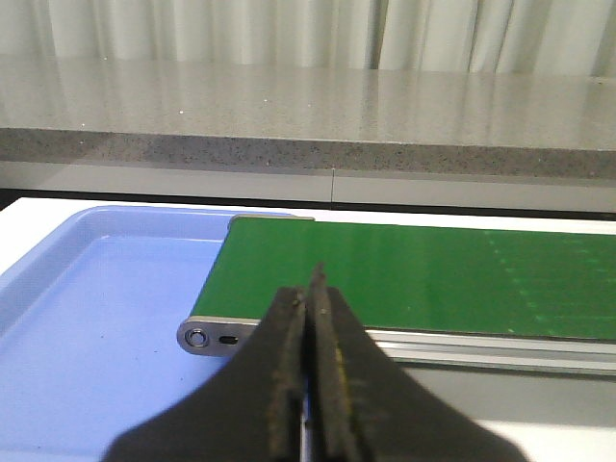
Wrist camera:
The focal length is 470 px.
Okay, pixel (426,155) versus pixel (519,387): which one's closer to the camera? pixel (519,387)
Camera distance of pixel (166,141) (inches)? 23.3 inches
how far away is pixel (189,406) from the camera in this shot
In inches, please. 2.6 inches
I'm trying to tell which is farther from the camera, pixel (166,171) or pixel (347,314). pixel (166,171)
